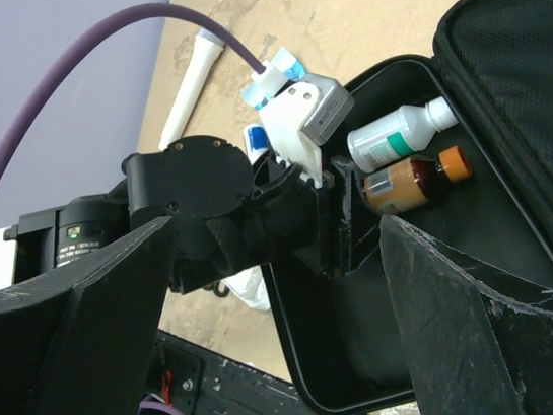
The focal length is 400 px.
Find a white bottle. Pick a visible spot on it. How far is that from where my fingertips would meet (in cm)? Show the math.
Where the fingertips would meet: pixel (275, 225), depth ≈ 14.9 cm
White bottle: pixel (405, 131), depth ≈ 36.3 cm
Ahead = object depth − fingertip depth = 36.3 − 14.9 = 21.4 cm
Right of the fingertips ≈ 11.6 cm
Down from the fingertips ≈ -6.0 cm
Distance = √(ahead² + right² + down²) = √(21.4² + 11.6² + (-6.0)²) = 25.1 cm
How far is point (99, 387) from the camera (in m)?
0.087
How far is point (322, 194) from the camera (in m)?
0.282
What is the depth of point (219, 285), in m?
0.548
